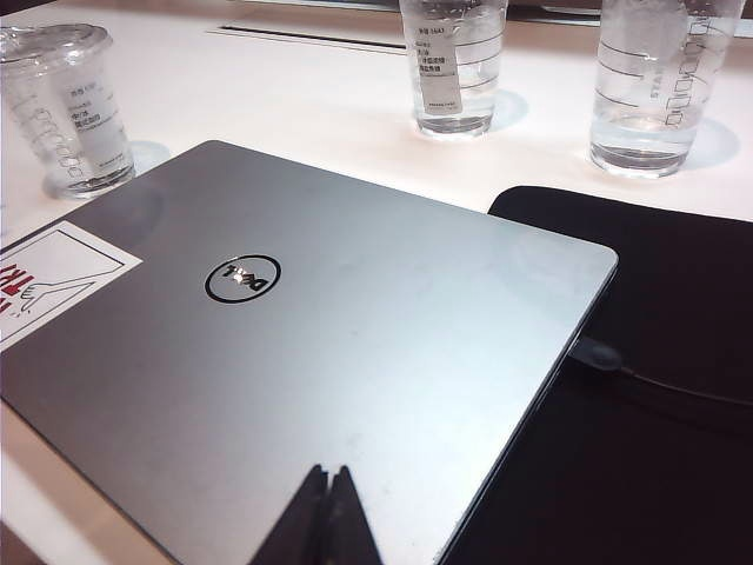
measured fingertip distance to the cup @ (59, 97) (cm):
37
